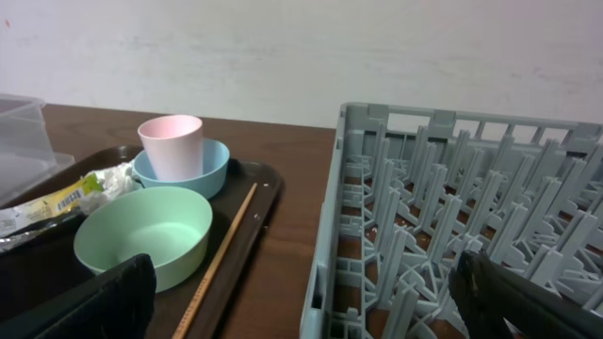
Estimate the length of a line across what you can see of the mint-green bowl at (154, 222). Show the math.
Real span ~ 11.6 cm
Opposite edges: (90, 216), (206, 250)
Span in pixels = sqrt((206 - 90)**2 + (250 - 216)**2) = 121 px
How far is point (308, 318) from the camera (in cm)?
15.3
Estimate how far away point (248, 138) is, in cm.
55.9
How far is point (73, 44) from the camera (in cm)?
62.1
